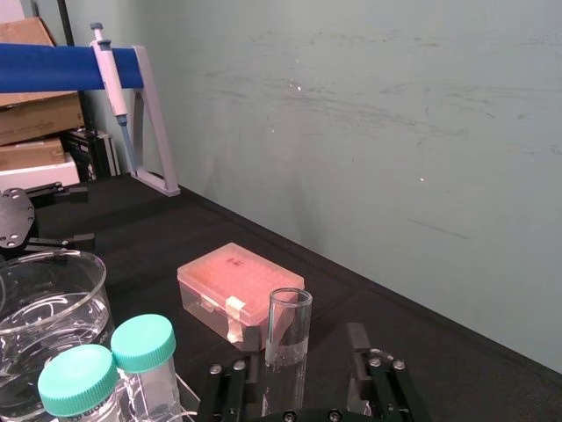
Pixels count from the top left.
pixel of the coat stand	Coat stand not found.
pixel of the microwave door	Can't see any microwave door.
far object the tube seen at column 288, row 335 vs the point at column 6, row 310	The point at column 6, row 310.
